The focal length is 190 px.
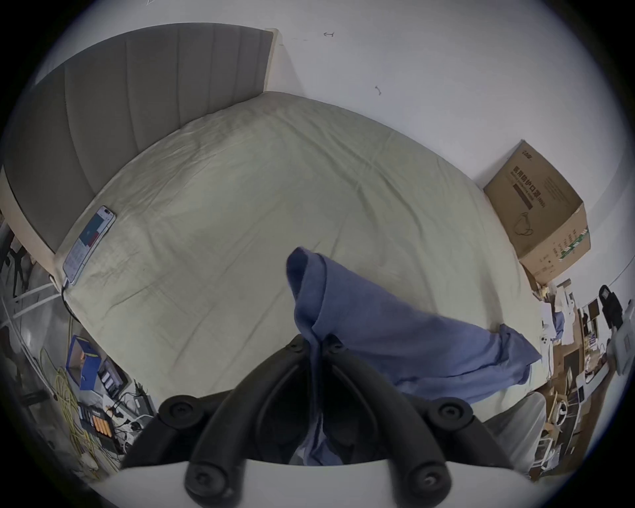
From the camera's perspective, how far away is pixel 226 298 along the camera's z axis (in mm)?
201

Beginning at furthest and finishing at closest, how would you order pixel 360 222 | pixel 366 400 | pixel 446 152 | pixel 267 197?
pixel 446 152, pixel 360 222, pixel 267 197, pixel 366 400

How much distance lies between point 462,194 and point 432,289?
60.3 cm

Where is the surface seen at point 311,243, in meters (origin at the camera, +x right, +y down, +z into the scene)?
(-0.010, -0.016, 0.274)

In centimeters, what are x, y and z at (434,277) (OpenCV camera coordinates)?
(21.7, 4.3, 30.7)

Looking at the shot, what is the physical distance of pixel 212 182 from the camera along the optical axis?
289mm

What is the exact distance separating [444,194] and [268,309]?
2.111 ft

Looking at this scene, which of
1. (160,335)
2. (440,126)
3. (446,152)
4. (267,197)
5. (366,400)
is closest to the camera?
(366,400)

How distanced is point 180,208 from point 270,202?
15.2cm

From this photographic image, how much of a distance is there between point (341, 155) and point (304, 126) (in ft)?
0.622

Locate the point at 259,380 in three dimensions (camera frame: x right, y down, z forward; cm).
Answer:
(-2.3, 5.0, 6.2)

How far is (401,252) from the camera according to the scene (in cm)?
31.4

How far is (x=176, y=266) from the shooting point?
19.9cm

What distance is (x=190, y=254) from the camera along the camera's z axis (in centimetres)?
21.4

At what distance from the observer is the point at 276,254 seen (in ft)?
0.820

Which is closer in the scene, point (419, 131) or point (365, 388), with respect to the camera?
point (365, 388)

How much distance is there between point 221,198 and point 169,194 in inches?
4.18

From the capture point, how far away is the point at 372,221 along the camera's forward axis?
1.101ft

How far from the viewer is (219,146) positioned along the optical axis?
0.353 m

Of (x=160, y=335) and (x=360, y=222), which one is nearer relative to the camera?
(x=160, y=335)

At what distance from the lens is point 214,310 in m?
0.189

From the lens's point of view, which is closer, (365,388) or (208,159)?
(365,388)

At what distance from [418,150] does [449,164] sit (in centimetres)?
28.0
